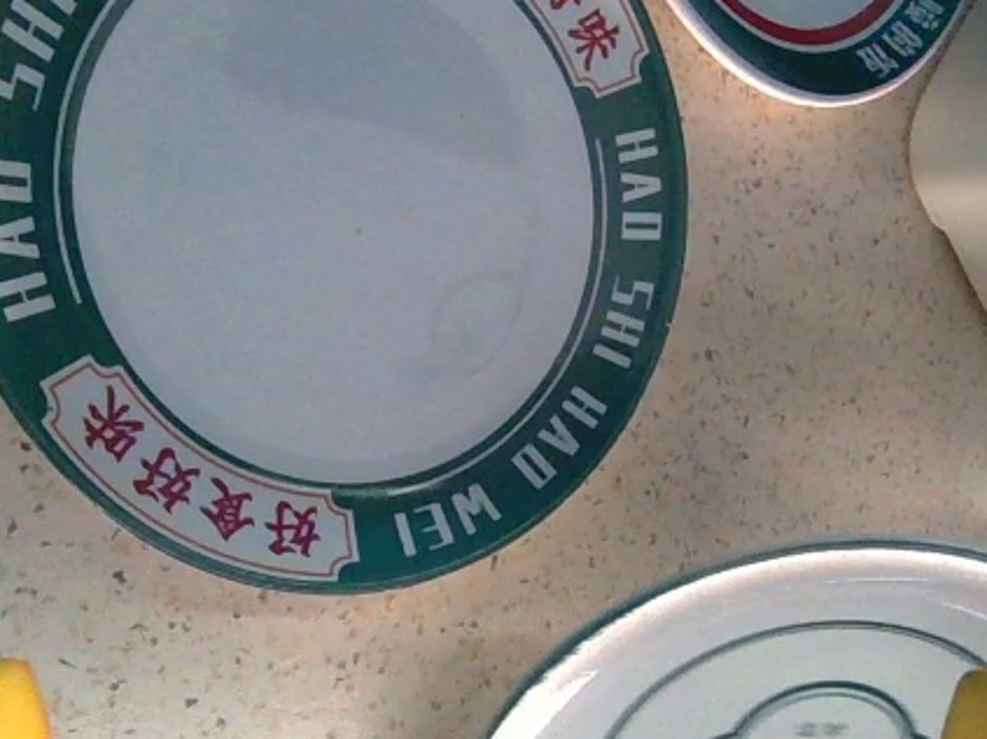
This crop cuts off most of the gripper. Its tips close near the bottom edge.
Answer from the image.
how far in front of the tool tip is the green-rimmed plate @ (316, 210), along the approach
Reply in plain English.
The axial distance from the jaws to the green-rimmed plate @ (316, 210) is 13.7 cm.
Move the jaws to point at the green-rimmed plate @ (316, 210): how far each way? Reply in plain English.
The alignment correction needed for the green-rimmed plate @ (316, 210) in the gripper's frame is 4.1 cm left and 1.3 cm up.
